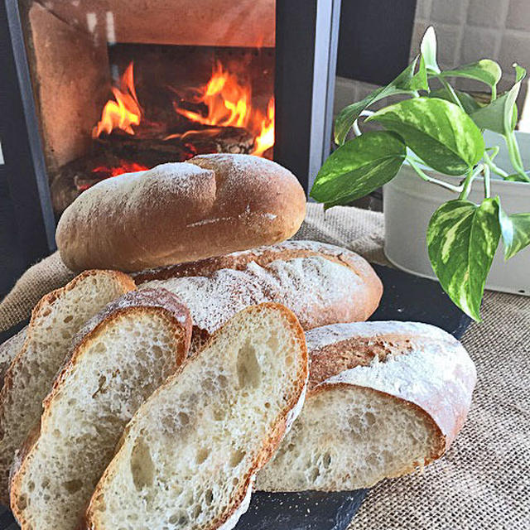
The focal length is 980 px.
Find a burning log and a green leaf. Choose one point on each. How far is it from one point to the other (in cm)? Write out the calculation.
Burning log: pixel (140, 158), depth ≈ 120.4 cm
Green leaf: pixel (464, 248), depth ≈ 74.6 cm
Gap across the image ≈ 32.7 cm
Depth gap = 120.4 - 74.6 = 45.8 cm
Straight-line distance = √(gap across the image² + depth gap²) = √(32.7² + 45.8²) = 56.3 cm
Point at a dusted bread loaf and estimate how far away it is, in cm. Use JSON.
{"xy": [182, 214], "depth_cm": 78.3}
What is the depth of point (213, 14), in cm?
114.4
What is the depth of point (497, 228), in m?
0.743
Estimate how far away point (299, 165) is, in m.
1.144
